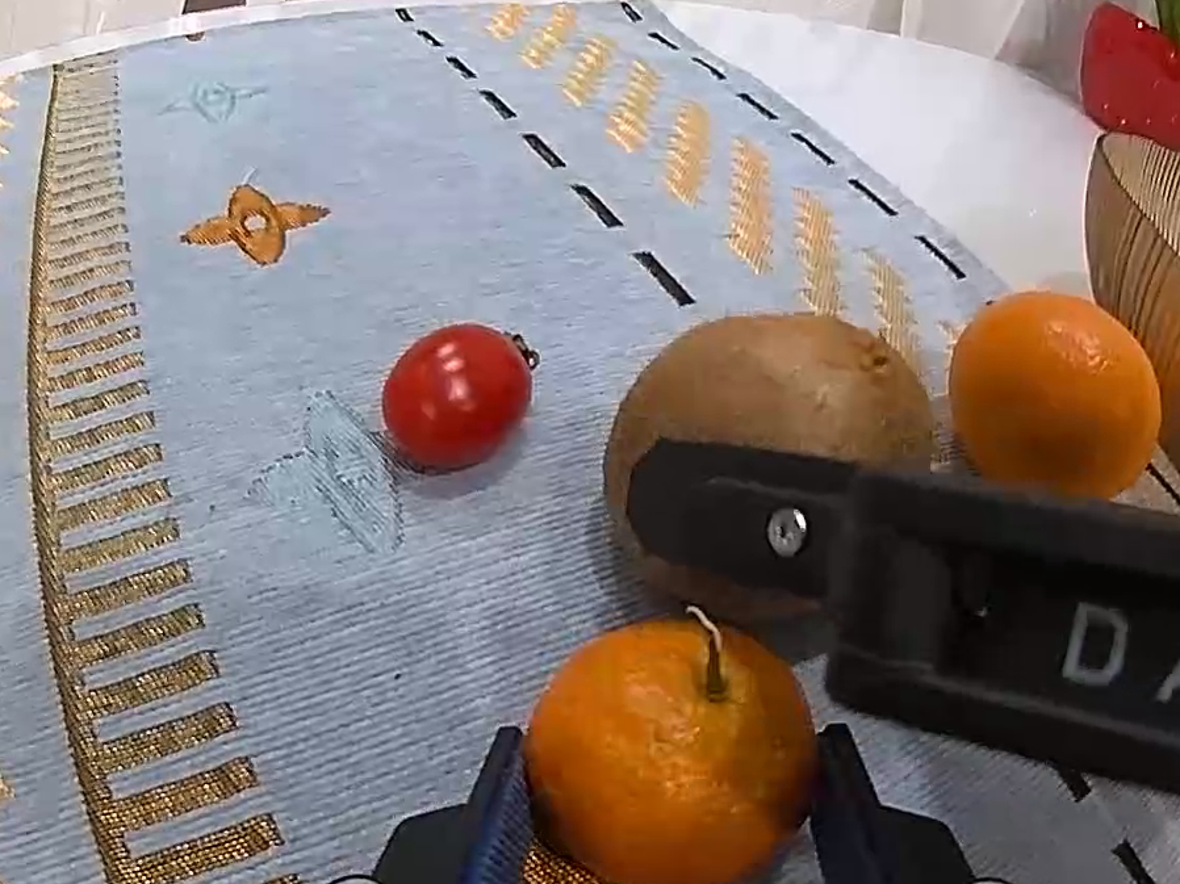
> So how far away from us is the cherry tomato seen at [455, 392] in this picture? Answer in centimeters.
The depth is 14.7 cm.
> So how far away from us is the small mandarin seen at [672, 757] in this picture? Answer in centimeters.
The depth is 10.1 cm.
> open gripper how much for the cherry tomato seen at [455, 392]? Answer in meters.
0.029 m, roughly.
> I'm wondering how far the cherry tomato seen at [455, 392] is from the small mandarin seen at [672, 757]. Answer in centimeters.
My estimate is 8.3 cm.
